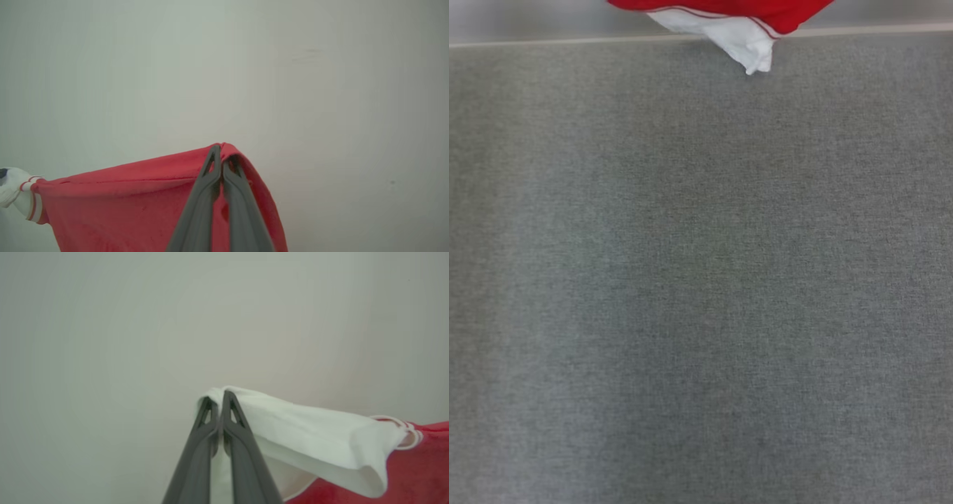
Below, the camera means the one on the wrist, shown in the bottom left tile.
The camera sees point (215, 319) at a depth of 283 millimetres.
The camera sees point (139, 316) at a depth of 270 millimetres.
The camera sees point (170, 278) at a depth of 252 millimetres.
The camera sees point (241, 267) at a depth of 257 millimetres.
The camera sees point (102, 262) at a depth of 242 millimetres.
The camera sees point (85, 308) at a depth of 253 millimetres.
